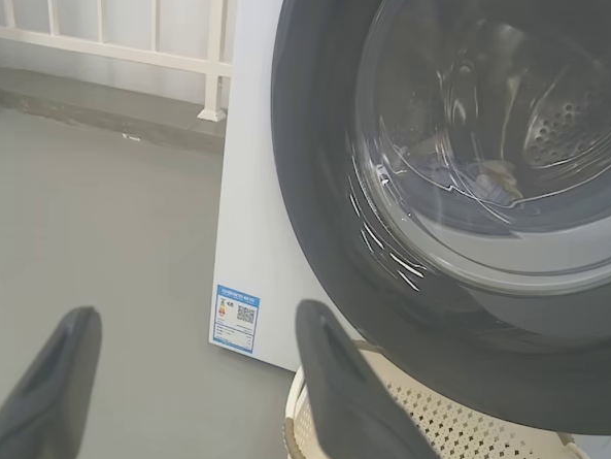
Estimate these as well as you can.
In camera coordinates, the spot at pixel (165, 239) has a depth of 42.7in.
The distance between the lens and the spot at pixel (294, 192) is 23.6in.
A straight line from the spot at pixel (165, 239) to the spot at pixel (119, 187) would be 11.8in long.
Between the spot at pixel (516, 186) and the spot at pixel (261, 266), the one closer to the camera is the spot at pixel (516, 186).
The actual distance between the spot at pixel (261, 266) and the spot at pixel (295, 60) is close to 10.9in.
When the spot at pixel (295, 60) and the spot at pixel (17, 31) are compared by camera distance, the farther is the spot at pixel (17, 31).
